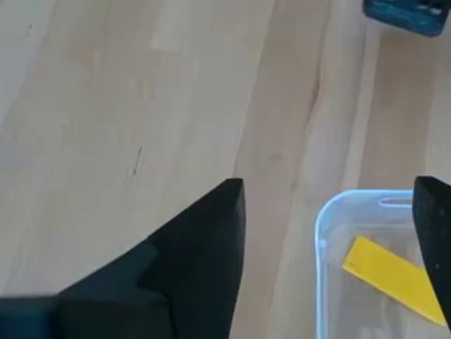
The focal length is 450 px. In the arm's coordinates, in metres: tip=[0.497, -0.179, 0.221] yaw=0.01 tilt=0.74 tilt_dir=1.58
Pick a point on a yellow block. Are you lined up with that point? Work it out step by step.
Yellow block: at (371, 262)
Spot straight below the gripper: (302, 275)
Offset right in the picture ≈ 0.046 m
Offset up in the picture ≈ 0.009 m
Picture right, in the arm's axes = (cos(yaw), sin(yaw)) = (cos(0.01), sin(0.01)) = (1.000, 0.010)
Picture up, in the arm's axes = (-sin(yaw), cos(yaw)) = (-0.010, 1.000)
Move = offset right × picture right + offset up × picture up = 0.046 × (1.000, 0.010) + 0.009 × (-0.010, 1.000) = (0.046, 0.009) m
New position = tip + move = (0.497, -0.179) + (0.046, 0.009) = (0.543, -0.170) m
Distance to move = √(0.046² + 0.009²) = 0.047 m
Lined up (within 0.02 m)? 0.047 ≥ 0.02, so no
